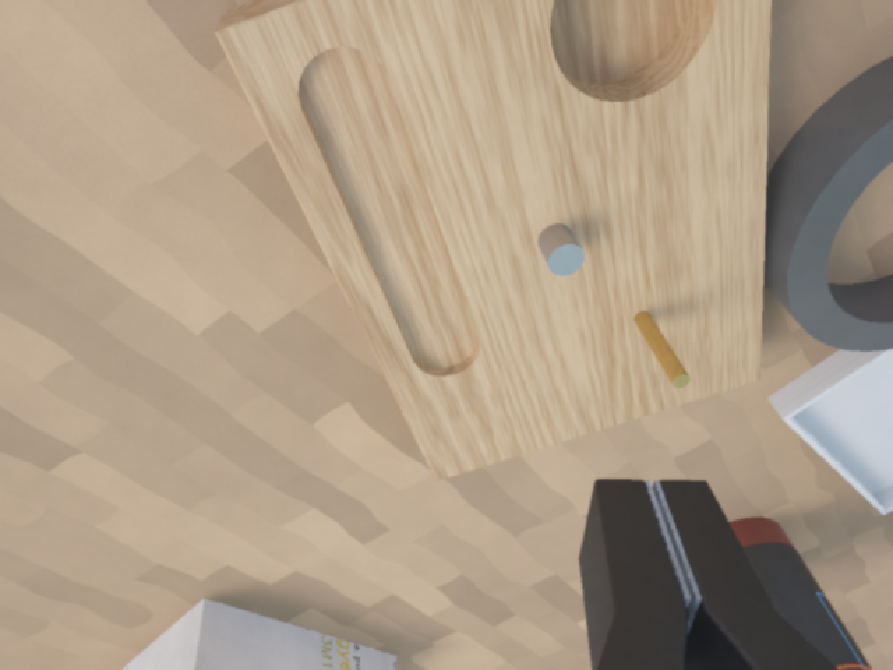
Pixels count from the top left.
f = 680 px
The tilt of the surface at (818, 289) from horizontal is 0°.
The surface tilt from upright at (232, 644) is 0°.
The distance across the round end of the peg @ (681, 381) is 0.5 cm.
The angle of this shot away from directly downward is 40°.
